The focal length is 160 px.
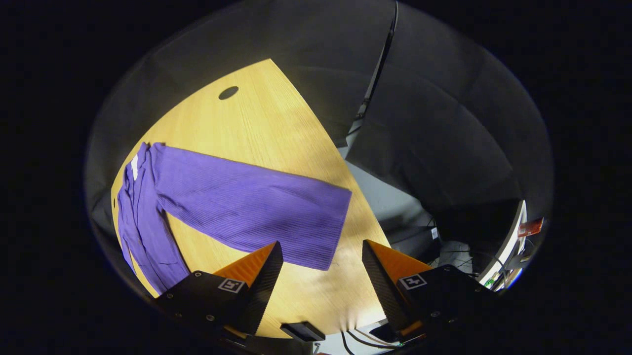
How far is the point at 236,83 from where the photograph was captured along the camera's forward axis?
10.94 inches

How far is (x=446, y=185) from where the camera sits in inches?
21.52

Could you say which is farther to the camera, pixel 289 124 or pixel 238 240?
pixel 289 124

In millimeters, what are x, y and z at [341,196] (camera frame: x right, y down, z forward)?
(30, 19, 185)

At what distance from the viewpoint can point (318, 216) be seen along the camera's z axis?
18.1cm

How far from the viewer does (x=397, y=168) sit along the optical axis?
2.613 ft

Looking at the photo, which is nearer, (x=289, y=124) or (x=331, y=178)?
(x=331, y=178)

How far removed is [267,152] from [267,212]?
95 mm

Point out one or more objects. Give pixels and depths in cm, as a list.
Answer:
- grey floor (385, 202): 107.3 cm
- light wooden tabletop (257, 118): 23.4 cm
- purple garment (236, 207): 19.2 cm

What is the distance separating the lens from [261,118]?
23.4 cm

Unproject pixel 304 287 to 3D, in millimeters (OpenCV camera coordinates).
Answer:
(-15, 151, 159)

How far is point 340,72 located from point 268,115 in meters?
0.375

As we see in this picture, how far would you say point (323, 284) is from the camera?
0.525ft

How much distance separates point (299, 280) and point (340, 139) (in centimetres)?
98.7

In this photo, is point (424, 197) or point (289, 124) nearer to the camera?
point (289, 124)

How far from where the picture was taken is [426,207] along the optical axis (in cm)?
86.8

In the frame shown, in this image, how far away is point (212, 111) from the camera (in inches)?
9.97

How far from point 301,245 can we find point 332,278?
6.5 cm
